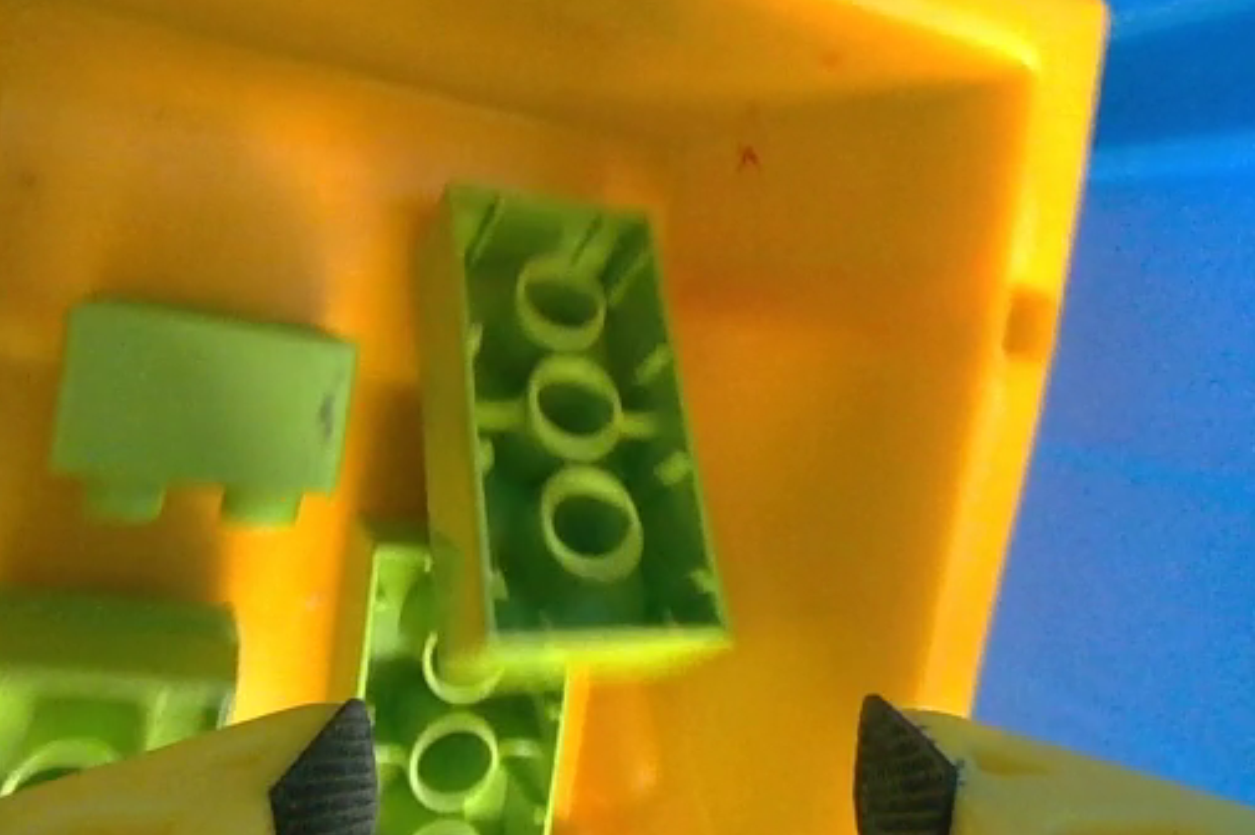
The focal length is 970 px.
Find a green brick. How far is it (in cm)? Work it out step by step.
Pixel: (175, 396)
Edges: (60, 402), (340, 442)
Size in the image = sqrt((340 - 60)**2 + (442 - 402)**2) = 283 px
True size ~ 3.0 cm
Depth = focal length * true size / size in the image = 970 * 3.0 / 283 = 10.3 cm
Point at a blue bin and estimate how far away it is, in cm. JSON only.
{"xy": [1196, 625], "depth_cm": 12.6}
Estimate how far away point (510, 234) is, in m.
0.131
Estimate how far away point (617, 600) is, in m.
0.116
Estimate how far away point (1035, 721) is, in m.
0.150
